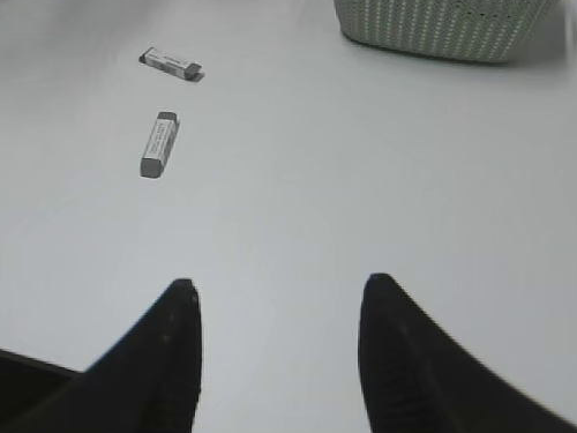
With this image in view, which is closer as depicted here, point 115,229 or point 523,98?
point 115,229

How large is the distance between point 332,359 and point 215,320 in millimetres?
78

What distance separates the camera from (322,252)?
0.391m

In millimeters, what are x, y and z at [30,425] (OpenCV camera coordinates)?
(-31, 25, 70)

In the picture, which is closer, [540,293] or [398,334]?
[398,334]

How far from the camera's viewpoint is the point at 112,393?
0.077 metres

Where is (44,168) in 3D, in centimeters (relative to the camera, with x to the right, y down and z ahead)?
(-18.9, -3.8, 44.1)

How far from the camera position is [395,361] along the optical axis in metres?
0.094

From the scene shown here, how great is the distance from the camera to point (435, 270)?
1.248ft

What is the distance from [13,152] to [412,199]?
0.313 m

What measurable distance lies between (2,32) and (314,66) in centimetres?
30.0

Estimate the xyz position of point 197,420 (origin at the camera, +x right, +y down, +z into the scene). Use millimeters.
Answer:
(-51, 116, 325)

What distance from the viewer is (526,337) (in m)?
0.351

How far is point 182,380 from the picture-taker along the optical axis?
102 millimetres

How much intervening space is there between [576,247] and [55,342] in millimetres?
347

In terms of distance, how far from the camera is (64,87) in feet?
1.627

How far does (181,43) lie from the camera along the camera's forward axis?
0.531 meters

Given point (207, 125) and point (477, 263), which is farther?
point (207, 125)

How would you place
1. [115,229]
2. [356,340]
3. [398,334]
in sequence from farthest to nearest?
[115,229]
[356,340]
[398,334]

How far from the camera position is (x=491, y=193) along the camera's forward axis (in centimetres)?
41.9

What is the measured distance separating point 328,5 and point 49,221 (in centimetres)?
34.0

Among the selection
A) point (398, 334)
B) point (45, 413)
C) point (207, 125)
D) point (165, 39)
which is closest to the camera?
point (45, 413)
